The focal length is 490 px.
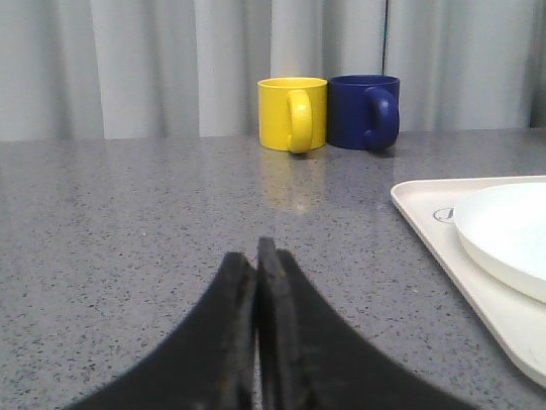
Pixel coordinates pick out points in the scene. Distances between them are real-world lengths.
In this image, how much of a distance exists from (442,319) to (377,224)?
5.01 inches

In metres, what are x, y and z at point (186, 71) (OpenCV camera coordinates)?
(-0.121, -0.187, 0.677)

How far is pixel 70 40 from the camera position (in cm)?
65.1

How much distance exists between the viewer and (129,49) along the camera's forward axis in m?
0.650

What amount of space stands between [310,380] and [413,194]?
16.22 inches

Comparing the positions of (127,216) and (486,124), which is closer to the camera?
(127,216)

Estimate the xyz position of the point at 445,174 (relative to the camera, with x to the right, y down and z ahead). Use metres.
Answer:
(0.178, -0.032, 0.518)

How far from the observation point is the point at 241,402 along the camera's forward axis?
6.7cm

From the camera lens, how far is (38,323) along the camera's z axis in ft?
0.944

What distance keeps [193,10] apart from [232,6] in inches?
2.08

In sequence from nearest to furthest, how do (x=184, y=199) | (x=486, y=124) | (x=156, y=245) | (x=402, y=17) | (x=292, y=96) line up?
(x=156, y=245) → (x=184, y=199) → (x=292, y=96) → (x=402, y=17) → (x=486, y=124)

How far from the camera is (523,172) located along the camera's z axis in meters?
0.519

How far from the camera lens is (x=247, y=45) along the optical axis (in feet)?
2.198

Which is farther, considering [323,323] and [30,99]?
[30,99]

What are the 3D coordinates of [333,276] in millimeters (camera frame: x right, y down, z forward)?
(39, 46, 329)

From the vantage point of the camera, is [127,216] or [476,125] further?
[476,125]

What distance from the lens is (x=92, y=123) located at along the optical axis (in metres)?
0.692

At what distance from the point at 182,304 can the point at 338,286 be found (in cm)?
9.8

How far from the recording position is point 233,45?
0.656 m

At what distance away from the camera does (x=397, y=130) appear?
557 mm

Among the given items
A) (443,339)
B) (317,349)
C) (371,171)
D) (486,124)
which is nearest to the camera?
(317,349)

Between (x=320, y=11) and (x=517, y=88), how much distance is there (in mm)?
283

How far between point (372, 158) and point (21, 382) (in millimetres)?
431
